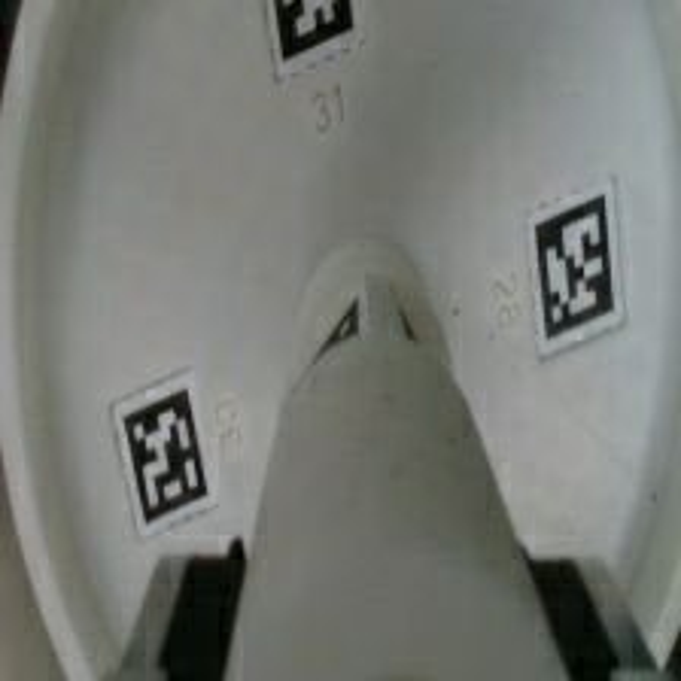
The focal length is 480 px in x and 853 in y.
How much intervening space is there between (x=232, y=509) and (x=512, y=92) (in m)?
0.11

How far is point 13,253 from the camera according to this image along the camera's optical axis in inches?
5.19

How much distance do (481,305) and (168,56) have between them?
9.6cm

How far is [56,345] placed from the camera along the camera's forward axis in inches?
5.50

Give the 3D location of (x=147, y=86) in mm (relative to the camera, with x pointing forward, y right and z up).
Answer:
(132, -54, 38)

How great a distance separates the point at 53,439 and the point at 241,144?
0.07 metres

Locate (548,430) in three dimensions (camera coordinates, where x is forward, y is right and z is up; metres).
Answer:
(0.146, 0.062, -0.016)

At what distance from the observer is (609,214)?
13.7 cm

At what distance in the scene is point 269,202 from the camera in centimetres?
13.6

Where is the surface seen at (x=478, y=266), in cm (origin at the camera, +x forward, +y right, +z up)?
(13.9, 3.9, 1.1)

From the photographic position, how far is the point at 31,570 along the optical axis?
0.458 feet

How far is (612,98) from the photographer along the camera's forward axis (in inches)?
5.23

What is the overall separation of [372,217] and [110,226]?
2.91 inches

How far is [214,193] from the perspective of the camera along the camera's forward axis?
0.14 m

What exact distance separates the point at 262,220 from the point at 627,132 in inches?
4.05

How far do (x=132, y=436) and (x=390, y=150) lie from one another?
9.0 cm

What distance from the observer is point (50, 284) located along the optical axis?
0.449ft

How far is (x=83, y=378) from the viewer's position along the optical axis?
14.2 cm
